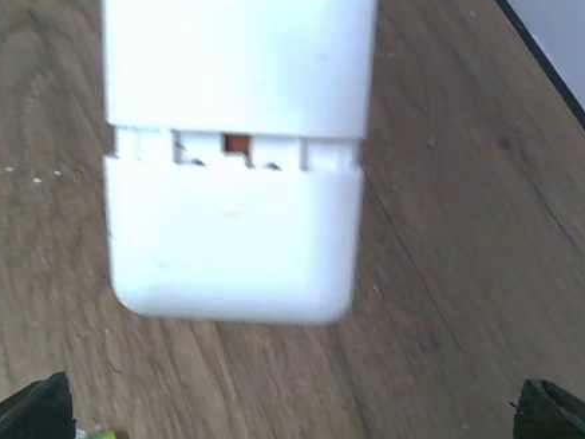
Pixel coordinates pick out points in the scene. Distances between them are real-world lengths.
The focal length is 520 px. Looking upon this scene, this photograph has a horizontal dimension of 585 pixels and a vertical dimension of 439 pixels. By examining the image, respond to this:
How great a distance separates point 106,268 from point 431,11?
371mm

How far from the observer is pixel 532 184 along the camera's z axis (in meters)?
0.407

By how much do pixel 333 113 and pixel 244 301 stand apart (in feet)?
0.144

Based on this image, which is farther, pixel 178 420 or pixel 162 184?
pixel 178 420

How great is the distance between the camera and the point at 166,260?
110mm

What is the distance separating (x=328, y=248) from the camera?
0.112 metres

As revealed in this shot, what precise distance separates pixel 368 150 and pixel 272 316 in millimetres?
281

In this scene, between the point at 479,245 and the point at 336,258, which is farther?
the point at 479,245

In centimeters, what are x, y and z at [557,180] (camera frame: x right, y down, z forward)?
(21.5, -3.2, 41.6)

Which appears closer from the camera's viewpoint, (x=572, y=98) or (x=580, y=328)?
(x=580, y=328)

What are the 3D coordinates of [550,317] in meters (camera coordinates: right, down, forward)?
(0.177, 0.067, 0.350)

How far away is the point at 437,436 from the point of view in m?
0.292

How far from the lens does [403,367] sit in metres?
0.308

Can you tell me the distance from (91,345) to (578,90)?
484 millimetres

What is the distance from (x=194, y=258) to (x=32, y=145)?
0.832 feet

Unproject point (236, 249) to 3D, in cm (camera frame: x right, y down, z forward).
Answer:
(-1.2, 0.6, 11.0)

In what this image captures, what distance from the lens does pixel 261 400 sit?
0.279 m

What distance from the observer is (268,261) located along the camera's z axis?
4.36 inches

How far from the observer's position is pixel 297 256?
0.365ft

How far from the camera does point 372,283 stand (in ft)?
1.081

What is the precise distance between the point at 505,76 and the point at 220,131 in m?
0.427

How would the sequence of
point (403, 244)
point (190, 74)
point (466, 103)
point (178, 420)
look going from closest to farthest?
point (190, 74) → point (178, 420) → point (403, 244) → point (466, 103)

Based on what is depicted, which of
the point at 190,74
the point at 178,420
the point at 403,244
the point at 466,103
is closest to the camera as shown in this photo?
the point at 190,74
